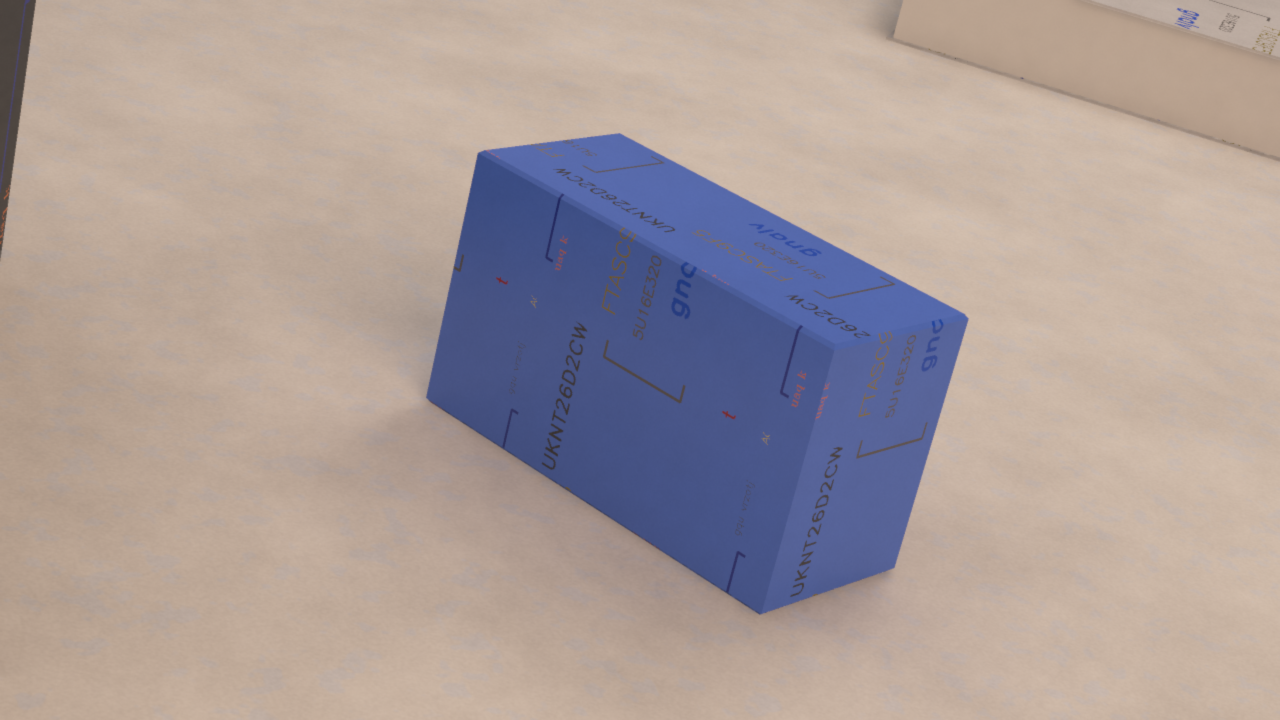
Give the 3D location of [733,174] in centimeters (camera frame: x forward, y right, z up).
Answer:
(69.9, 2.5, 5.0)

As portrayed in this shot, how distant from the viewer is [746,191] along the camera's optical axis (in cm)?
68.9

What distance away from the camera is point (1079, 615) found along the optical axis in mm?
502

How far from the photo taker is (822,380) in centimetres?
45.4

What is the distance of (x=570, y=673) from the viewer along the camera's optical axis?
1.440ft

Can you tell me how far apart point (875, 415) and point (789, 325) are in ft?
0.088

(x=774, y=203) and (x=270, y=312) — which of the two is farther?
(x=774, y=203)

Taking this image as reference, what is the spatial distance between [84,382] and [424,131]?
19.5 centimetres

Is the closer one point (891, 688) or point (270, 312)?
point (891, 688)

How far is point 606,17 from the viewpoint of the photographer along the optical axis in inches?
31.95

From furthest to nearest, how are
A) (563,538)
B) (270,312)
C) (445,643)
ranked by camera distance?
1. (270,312)
2. (563,538)
3. (445,643)

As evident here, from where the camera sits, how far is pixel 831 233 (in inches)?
26.51

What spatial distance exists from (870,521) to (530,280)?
0.080 metres

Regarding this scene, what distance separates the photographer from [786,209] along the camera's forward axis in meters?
0.683

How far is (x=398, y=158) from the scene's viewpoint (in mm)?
652

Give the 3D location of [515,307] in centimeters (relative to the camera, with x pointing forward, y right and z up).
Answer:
(50.3, -2.4, 1.0)

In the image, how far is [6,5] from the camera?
486mm

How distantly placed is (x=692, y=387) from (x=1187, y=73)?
40.9cm

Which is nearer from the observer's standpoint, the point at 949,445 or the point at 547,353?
the point at 547,353

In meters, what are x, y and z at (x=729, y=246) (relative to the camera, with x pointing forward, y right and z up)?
(0.485, 0.017, 0.021)

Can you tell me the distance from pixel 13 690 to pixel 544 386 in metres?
0.137

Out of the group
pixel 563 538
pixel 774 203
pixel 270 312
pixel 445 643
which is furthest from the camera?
pixel 774 203

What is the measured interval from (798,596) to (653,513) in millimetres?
31
